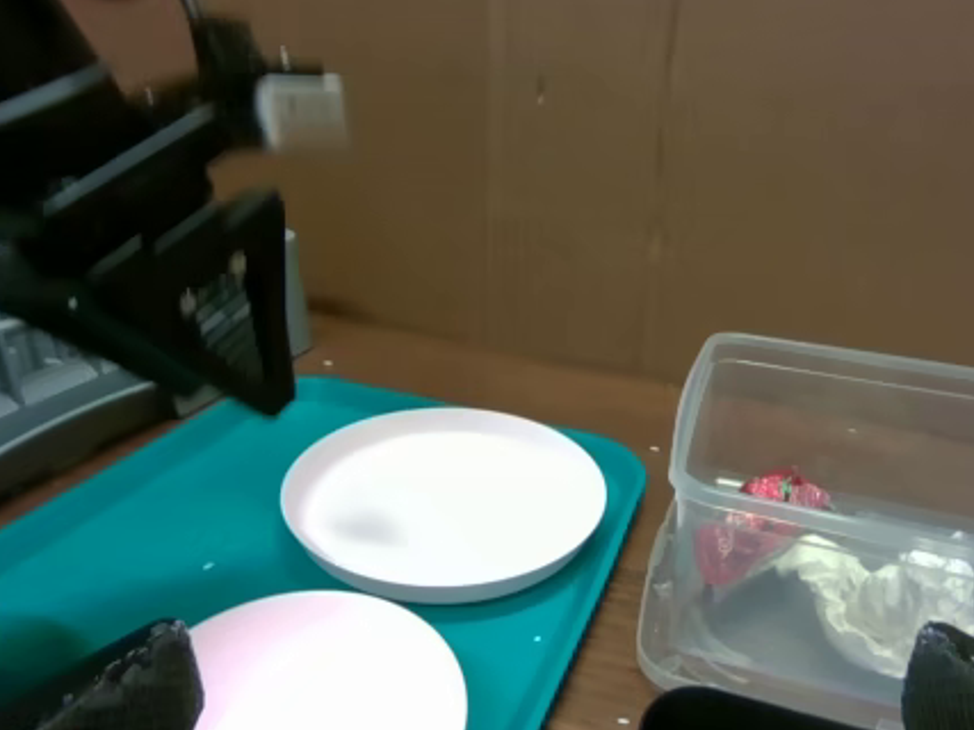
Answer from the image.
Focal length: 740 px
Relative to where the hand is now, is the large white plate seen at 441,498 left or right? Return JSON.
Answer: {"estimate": "left"}
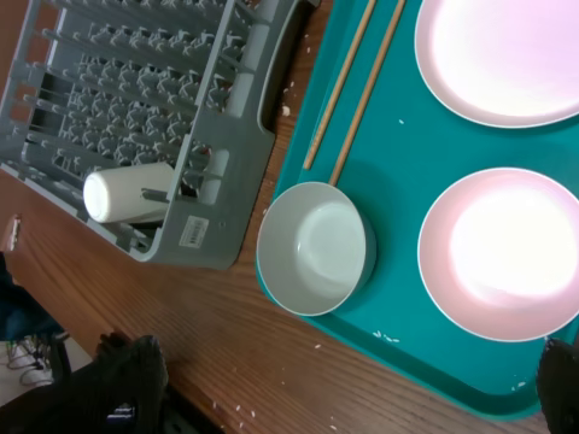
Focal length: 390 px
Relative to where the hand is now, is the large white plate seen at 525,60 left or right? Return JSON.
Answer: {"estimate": "right"}
